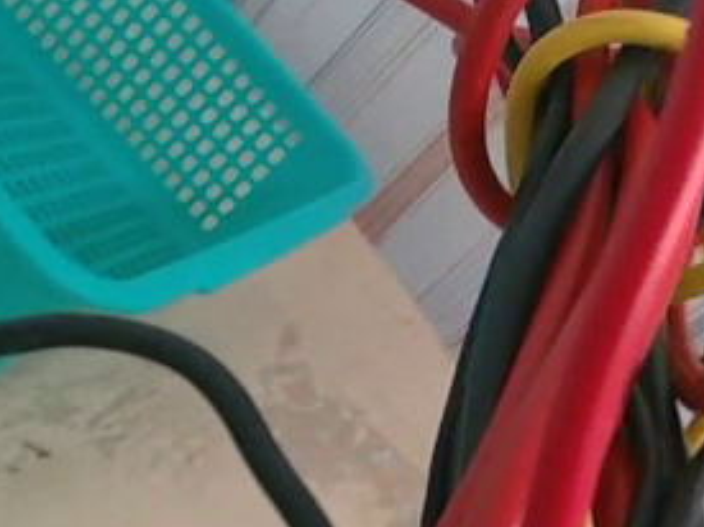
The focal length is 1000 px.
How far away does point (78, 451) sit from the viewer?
0.43 meters

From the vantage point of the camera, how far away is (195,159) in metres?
0.57

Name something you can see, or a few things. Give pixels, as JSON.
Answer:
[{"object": "yellow strand", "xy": [638, 26]}]

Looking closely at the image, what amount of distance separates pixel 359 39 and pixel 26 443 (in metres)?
0.49

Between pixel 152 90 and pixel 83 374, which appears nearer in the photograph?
pixel 83 374

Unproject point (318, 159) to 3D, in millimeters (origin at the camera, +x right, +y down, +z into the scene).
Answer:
(-17, -55, 543)

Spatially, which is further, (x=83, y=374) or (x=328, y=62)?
(x=328, y=62)

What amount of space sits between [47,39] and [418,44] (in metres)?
0.30

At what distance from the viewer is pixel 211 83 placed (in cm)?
56.2

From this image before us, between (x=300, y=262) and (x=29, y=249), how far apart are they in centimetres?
33.2

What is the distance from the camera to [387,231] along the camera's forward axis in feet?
2.68

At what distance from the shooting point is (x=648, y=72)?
83mm

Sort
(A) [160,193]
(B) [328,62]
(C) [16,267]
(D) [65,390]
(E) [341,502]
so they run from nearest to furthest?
(C) [16,267]
(D) [65,390]
(E) [341,502]
(A) [160,193]
(B) [328,62]

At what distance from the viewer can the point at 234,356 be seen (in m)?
0.54

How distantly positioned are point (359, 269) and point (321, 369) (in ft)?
0.43

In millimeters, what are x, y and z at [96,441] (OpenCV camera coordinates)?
(-111, 78, 439)

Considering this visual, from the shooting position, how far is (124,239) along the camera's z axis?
1.770 feet

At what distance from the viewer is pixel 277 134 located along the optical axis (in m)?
0.56
